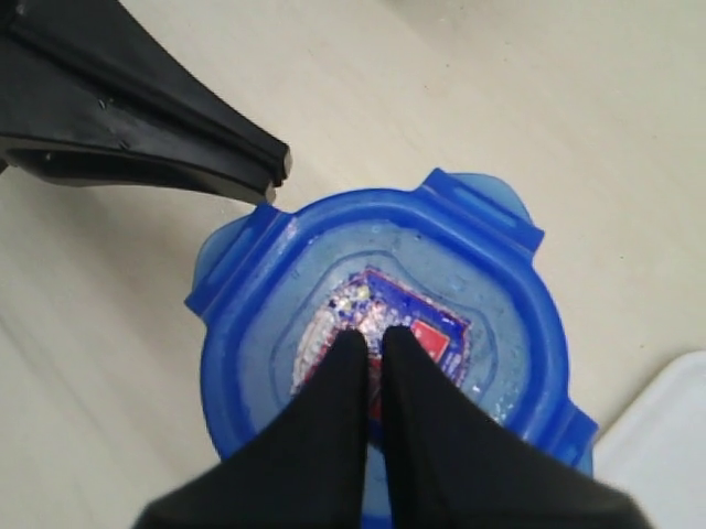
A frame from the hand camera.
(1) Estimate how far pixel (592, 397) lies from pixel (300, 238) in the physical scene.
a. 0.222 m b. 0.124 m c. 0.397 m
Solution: a.
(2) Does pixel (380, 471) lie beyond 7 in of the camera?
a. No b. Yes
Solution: a.
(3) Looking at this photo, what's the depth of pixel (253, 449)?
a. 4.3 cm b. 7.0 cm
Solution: b.
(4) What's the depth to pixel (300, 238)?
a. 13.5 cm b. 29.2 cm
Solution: a.
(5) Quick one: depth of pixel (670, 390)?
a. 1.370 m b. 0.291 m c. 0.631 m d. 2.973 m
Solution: b.
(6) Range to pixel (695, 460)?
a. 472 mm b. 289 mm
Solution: b.
